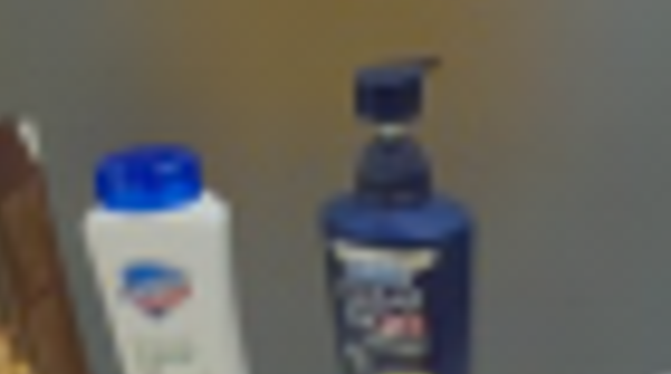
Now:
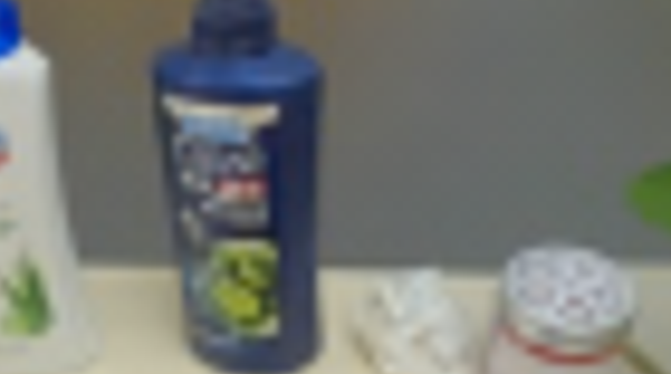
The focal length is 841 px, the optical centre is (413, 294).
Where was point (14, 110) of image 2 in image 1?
[196, 251]
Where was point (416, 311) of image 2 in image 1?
out of view
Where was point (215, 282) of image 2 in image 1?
out of view
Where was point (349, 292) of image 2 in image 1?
out of view
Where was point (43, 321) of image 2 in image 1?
out of view
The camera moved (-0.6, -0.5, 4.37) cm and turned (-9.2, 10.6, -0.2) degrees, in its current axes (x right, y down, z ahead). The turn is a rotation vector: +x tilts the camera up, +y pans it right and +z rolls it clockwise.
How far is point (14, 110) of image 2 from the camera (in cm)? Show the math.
Same point in image 1: (196, 251)
Lens distortion: too large to triangulate
Estimated depth ≈ 33.7 cm
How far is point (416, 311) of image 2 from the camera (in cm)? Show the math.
Same point in image 1: out of view, so can't triangulate
Estimated depth ≈ 45.0 cm
